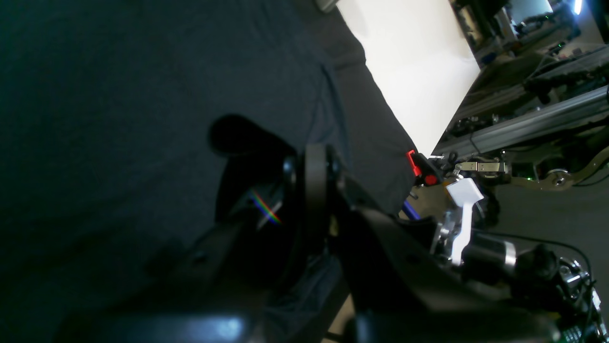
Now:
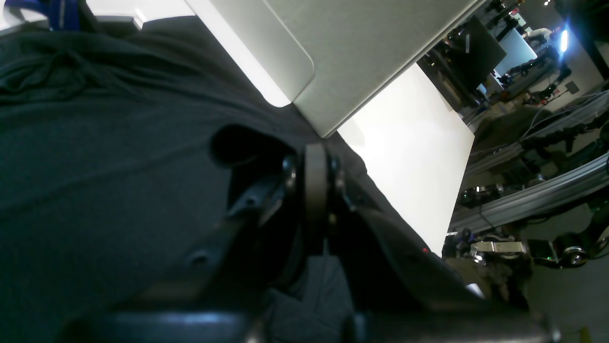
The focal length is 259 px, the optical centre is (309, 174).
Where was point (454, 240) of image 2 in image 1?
[439, 162]
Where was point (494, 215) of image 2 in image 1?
[484, 141]
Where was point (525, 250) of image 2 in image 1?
[507, 171]
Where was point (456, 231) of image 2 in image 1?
[443, 155]
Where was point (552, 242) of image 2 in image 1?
[536, 166]
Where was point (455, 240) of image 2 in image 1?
[440, 162]
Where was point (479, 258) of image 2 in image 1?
[461, 177]
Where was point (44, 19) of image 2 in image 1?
out of view
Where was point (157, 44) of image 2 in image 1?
out of view
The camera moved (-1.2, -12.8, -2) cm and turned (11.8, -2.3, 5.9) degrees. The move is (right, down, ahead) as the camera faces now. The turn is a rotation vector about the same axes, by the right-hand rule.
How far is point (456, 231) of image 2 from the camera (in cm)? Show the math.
Same point in image 1: (443, 155)
Lens distortion: small
Without the rotation = (443, 155) rotated by (-11.8, 2.3, -5.9) degrees = (457, 194)
Parallax in y = 194 - 231 = -37 px
Pixels from centre = 194 - 174 = 20 px
Depth = (focal length × move down - pixels from centre × move ahead) / parallax = (259 × (-12.8) - 20 × (-2)) / (-37) = (-3315.2 - (-40)) / (-37) = -3275.2 / (-37) = 88.5 cm
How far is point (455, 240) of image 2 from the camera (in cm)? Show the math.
Same point in image 1: (440, 162)
Lens distortion: small
Without the rotation = (440, 162) rotated by (-11.8, 2.3, -5.9) degrees = (455, 201)
Parallax in y = 201 - 240 = -39 px
Pixels from centre = 201 - 174 = 27 px
Depth = (focal length × move down - pixels from centre × move ahead) / parallax = (259 × (-12.8) - 27 × (-2)) / (-39) = (-3315.2 - (-54)) / (-39) = -3261.2 / (-39) = 83.6 cm
